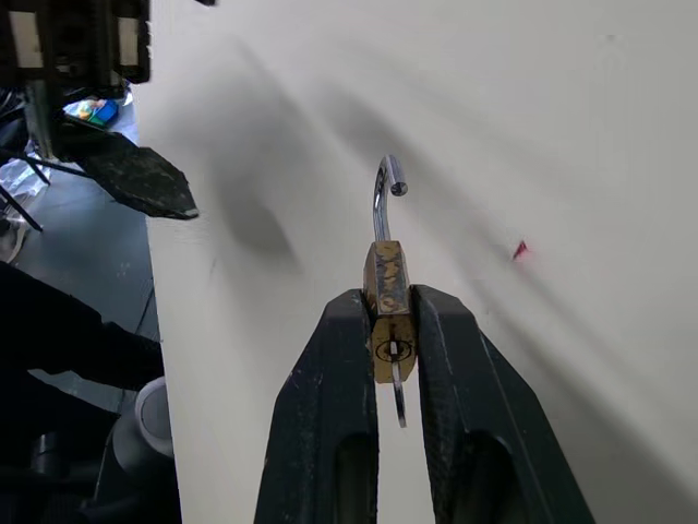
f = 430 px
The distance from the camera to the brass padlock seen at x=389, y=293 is 3.6 in.
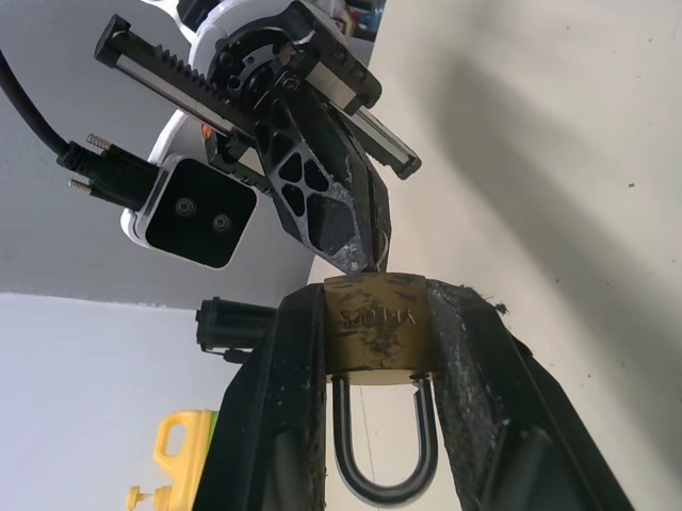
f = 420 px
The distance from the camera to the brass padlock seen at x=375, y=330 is 3.5 in.
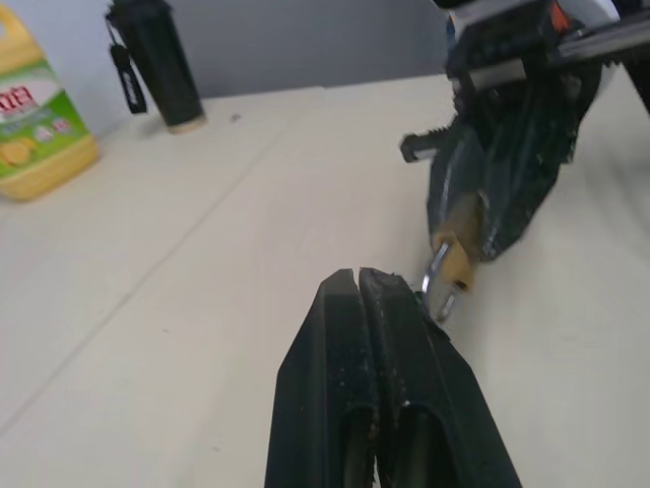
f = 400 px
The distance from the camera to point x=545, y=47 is 5.0 in.
